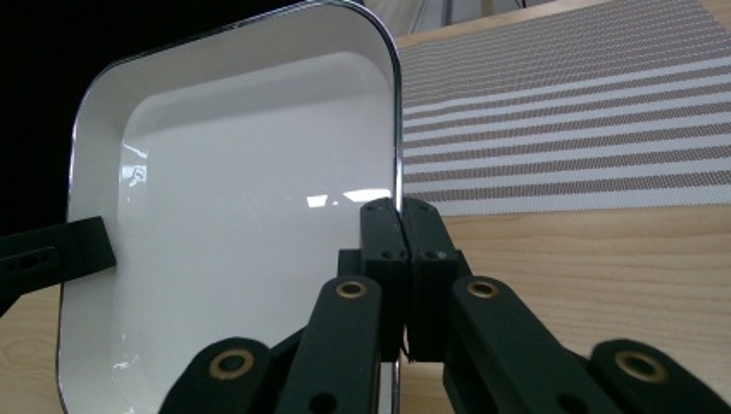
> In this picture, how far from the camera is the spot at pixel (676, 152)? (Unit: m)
Roughly 0.241 metres.
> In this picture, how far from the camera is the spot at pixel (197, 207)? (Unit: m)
Roughly 0.169 metres.
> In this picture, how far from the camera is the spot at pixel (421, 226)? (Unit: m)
Roughly 0.088 metres.
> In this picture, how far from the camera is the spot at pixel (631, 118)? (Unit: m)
Roughly 0.274 metres.
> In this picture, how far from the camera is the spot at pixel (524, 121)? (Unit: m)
Roughly 0.312 metres.
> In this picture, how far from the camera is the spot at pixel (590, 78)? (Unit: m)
Roughly 0.322 metres.
